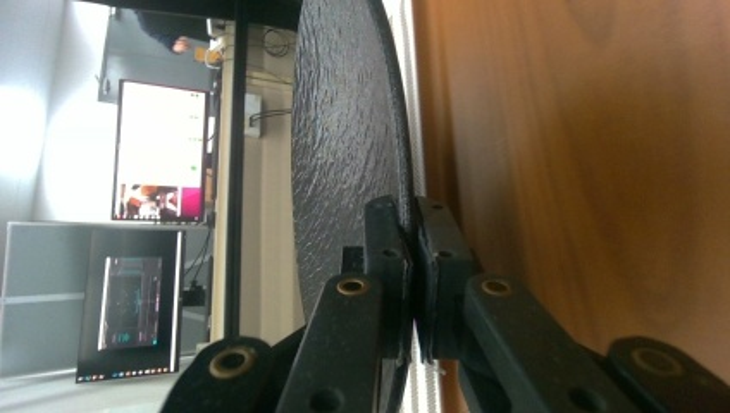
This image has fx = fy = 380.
The range from the camera to the plate @ (345, 129) is 187 millimetres.
As the crow flies, the point at (276, 312) to the plate @ (345, 129) is 1311 millimetres.
From the point at (147, 386) to the point at (660, 102) it is 1704 millimetres.
From the look of it, the point at (660, 102) is 124 millimetres from the camera.
The point at (708, 110) lies at roughly 112 millimetres from the camera.
From the viewpoint, the point at (49, 47) is farther than the point at (276, 312) by approximately 1923 millimetres.
